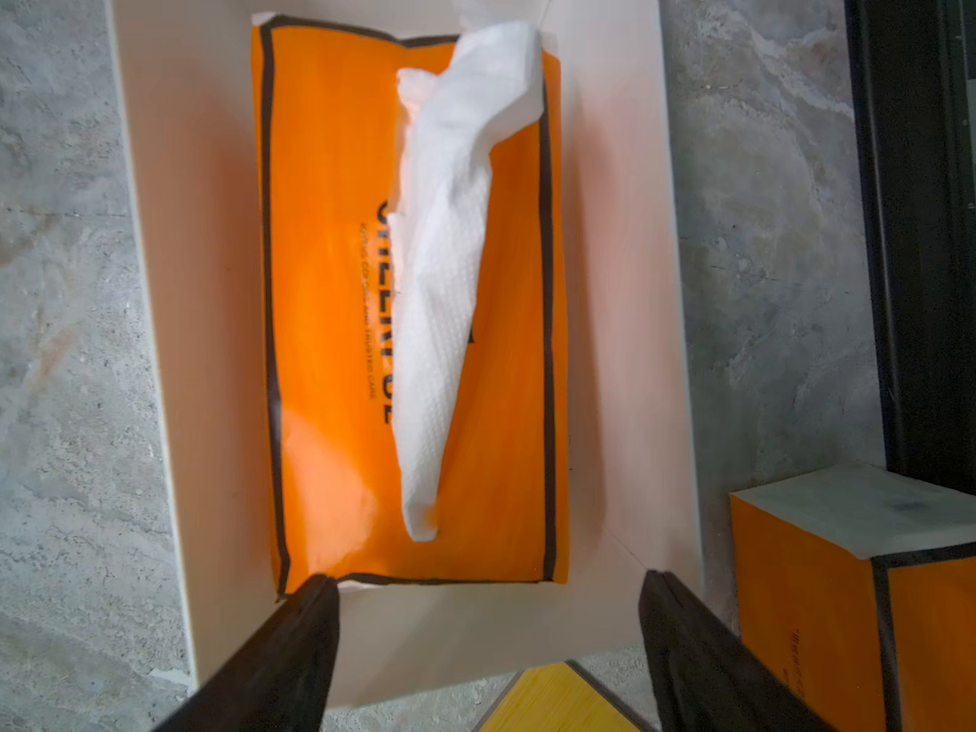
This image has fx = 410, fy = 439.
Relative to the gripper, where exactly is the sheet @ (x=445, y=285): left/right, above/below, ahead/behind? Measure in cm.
1.1 to the left; 5.6 up; 4.1 forward

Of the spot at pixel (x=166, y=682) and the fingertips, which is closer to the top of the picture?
the fingertips

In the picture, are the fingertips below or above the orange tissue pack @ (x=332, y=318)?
below

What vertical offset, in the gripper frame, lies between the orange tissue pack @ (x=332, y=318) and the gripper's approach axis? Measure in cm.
4.4 up

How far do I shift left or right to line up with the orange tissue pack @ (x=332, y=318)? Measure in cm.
4.6 to the left

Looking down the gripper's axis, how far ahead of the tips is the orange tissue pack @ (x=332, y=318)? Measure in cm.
5.2

